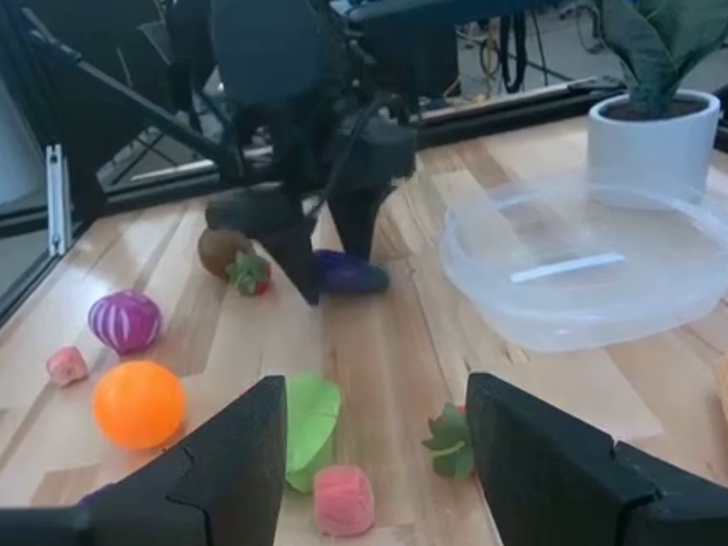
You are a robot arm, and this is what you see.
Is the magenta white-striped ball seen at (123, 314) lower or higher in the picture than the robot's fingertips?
higher
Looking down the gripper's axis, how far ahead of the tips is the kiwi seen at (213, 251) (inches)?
15.0 in
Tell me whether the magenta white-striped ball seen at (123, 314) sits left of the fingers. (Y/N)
Y
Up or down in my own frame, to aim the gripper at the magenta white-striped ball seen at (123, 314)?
down
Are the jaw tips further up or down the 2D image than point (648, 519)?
up
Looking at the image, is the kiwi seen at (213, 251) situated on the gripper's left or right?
left
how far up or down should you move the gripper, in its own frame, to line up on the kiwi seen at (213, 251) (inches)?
down: 2.9 in
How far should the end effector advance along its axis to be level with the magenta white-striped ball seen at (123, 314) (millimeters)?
283 mm
